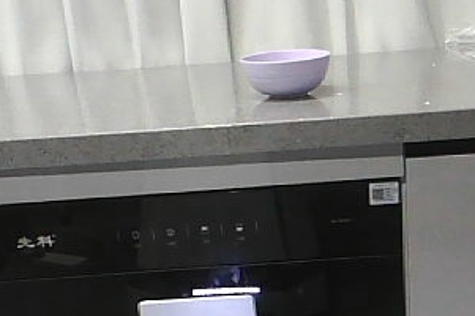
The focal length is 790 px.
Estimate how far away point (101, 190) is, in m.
1.050
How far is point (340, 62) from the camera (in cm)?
149.0
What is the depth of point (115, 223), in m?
1.043
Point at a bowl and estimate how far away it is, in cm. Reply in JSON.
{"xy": [276, 71], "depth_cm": 110.3}
